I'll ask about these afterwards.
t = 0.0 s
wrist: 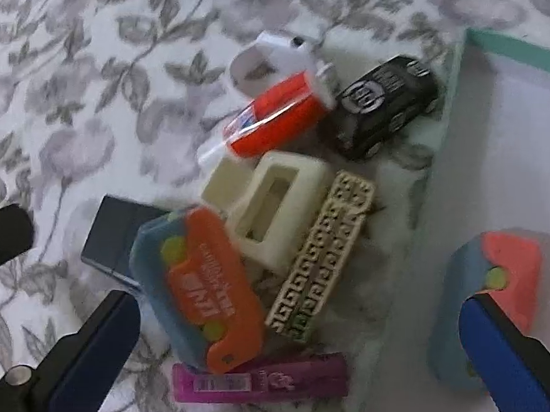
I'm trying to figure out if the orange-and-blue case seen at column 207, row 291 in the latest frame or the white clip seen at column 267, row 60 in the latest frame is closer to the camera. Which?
I'd say the orange-and-blue case.
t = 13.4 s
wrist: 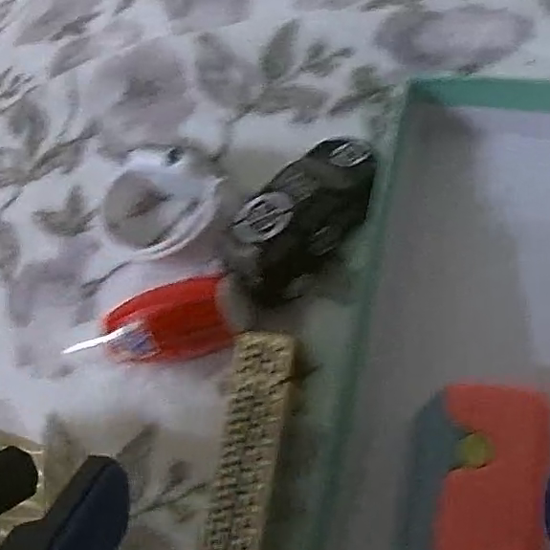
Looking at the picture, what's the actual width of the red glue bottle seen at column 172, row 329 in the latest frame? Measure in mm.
26 mm, roughly.
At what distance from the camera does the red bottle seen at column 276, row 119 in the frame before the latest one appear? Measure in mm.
176 mm.
